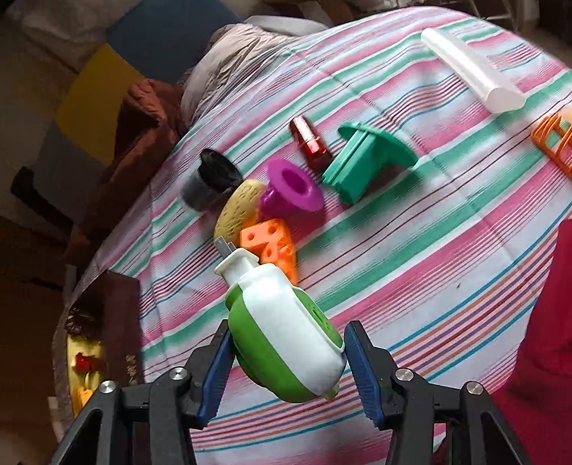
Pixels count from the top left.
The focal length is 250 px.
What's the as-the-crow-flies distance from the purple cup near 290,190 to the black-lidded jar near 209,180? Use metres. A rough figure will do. approx. 0.10 m
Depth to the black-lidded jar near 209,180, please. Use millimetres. approx. 248 mm
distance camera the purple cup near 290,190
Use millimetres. approx. 189 mm
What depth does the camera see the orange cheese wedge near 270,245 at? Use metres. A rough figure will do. approx. 0.20 m
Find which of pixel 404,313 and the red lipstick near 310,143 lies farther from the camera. the red lipstick near 310,143
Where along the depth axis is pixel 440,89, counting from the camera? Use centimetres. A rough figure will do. approx. 19 cm
